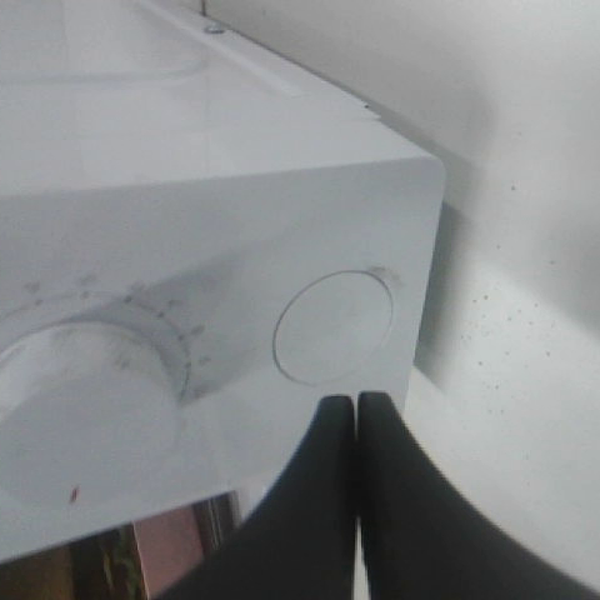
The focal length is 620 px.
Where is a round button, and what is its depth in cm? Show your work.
Position in the image: (335, 328)
Edges: (285, 375), (379, 280)
Apparent span = sqrt((379 - 285)^2 + (375 - 280)^2) = 134 px
True span ≈ 3.4 cm
Depth = focal length * true span / apparent span = 620 * 3.4 / 134 = 15.7 cm
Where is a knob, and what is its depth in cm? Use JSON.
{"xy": [73, 405], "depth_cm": 11.7}
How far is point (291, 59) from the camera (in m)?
0.262
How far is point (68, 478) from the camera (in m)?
0.124
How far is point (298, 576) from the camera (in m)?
0.064
